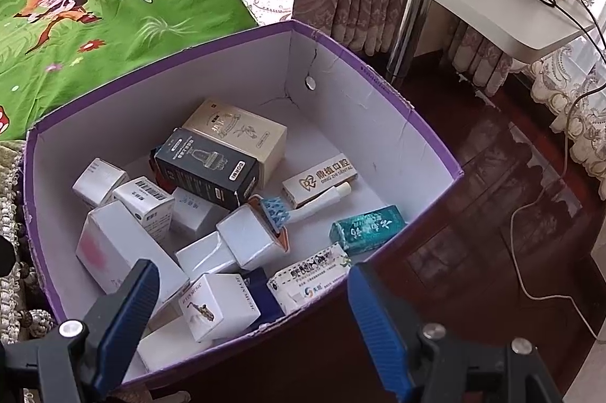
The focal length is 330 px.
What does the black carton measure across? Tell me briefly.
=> The width of the black carton is 4.9 cm.
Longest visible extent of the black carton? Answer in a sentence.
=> From one end to the other, the black carton is roughly 8.9 cm.
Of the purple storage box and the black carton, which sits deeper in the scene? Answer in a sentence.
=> When the purple storage box and the black carton are compared by camera distance, the farther is the purple storage box.
